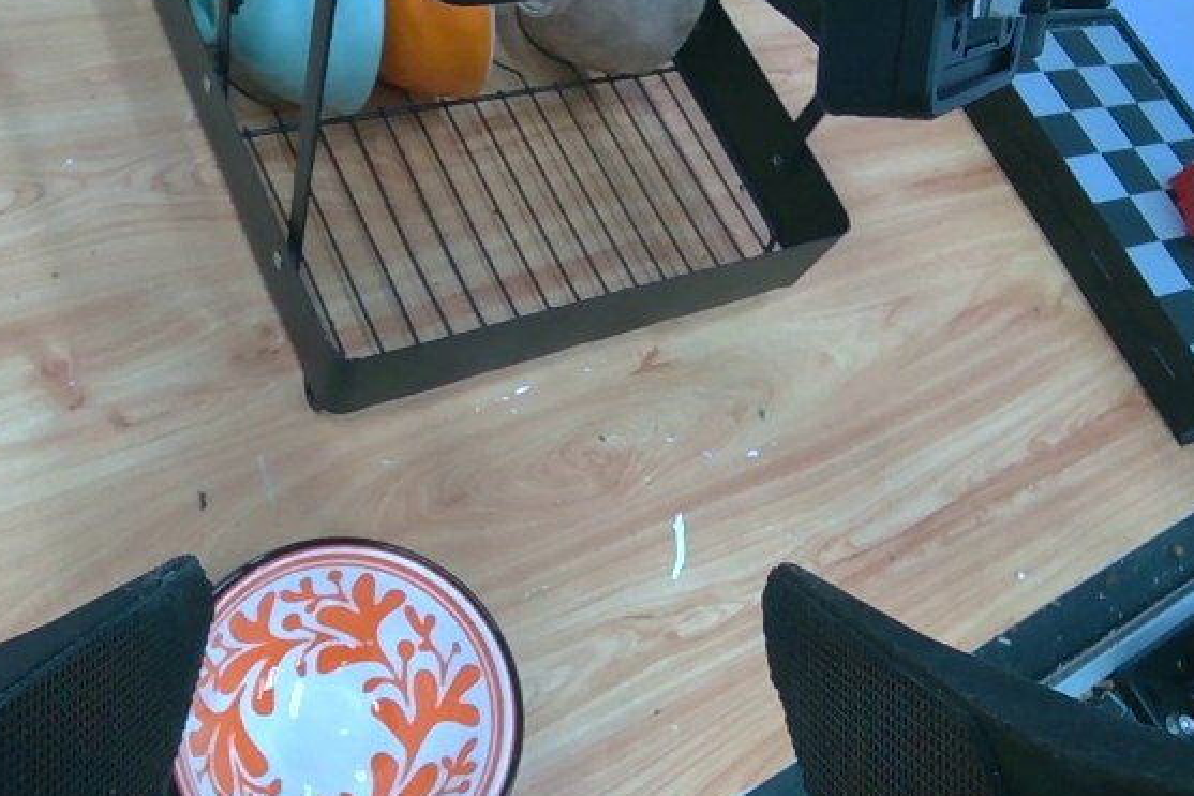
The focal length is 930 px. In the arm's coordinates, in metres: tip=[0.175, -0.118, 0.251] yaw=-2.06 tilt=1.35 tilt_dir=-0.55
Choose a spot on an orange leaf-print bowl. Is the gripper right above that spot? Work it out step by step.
Orange leaf-print bowl: pixel (348, 758)
Where the gripper would land: (335, 765)
Gap right in the picture ≈ 0.005 m
Gap up in the picture ≈ 0.004 m
Picture right, in the arm's axes = (cos(yaw), sin(yaw)) = (cos(-2.06), sin(-2.06)) = (-0.470, -0.883)
Picture up, in the arm's axes = (-sin(yaw), cos(yaw)) = (0.883, -0.470)
Move = gap right × picture right + gap up × picture up = 0.005 × (-0.470, -0.883) + 0.004 × (0.883, -0.470) = (0.001, -0.006) m
New position = tip + move = (0.175, -0.118) + (0.001, -0.006) = (0.176, -0.124) m
Length of the move = √(0.001² + (-0.006)²) = 0.006 m
Lined up (within 0.02 m)? 0.006 < 0.02, so yes
